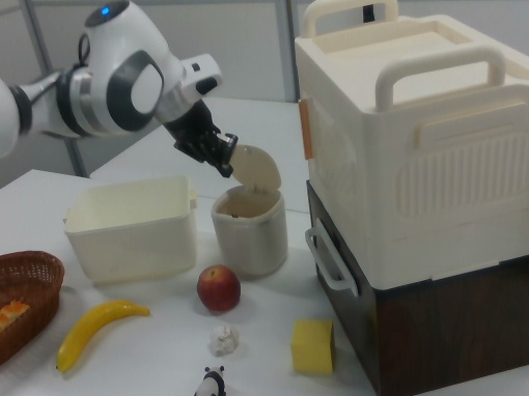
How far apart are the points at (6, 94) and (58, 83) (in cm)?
20.8
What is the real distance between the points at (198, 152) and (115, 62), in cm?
26.1
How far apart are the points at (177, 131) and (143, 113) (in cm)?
14.0
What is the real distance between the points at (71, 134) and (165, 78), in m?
0.156
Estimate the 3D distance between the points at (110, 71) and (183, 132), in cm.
18.5
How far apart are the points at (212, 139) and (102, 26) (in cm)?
25.6
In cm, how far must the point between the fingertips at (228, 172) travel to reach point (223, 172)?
1.9
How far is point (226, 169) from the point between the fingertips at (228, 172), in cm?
2.3
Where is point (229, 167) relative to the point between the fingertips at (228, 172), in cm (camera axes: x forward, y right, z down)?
-2.2, 0.3, -0.7
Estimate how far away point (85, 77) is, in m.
0.842
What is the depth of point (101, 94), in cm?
82.0
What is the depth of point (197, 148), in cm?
105.3
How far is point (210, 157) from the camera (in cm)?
106.1
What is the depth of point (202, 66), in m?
0.952
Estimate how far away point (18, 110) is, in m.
0.685
